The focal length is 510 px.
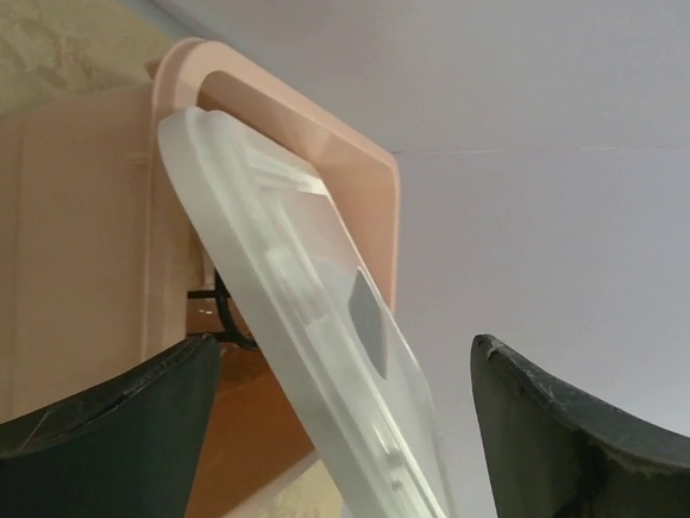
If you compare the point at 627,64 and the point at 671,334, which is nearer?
the point at 627,64

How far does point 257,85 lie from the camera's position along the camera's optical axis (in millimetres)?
230

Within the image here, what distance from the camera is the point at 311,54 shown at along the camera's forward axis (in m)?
0.46

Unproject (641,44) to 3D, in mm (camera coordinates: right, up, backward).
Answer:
(230, 166, -382)

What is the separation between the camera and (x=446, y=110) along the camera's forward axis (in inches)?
22.59

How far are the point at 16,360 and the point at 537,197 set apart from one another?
648 millimetres

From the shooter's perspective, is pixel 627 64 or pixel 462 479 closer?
pixel 627 64

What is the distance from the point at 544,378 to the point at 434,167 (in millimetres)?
696

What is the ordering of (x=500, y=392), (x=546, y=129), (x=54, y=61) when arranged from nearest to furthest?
(x=500, y=392) < (x=54, y=61) < (x=546, y=129)

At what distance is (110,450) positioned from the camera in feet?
0.28

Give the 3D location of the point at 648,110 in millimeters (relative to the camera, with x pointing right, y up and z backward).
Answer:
(321, 157, -521)

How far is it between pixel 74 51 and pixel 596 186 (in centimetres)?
63.0

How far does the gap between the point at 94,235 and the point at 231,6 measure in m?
0.25

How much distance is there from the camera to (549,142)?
26.63 inches

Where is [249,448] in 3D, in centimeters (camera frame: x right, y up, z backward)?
(-5.6, -11.0, -30.0)

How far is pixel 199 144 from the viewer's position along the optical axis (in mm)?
152

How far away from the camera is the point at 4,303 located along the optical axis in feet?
0.82

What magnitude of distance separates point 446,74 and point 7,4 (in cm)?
34.1

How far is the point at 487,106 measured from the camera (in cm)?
55.1

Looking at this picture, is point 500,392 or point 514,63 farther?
point 514,63

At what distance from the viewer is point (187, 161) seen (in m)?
0.15

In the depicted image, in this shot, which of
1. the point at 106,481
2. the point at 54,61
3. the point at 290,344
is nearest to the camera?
the point at 106,481

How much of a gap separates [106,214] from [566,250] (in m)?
0.63
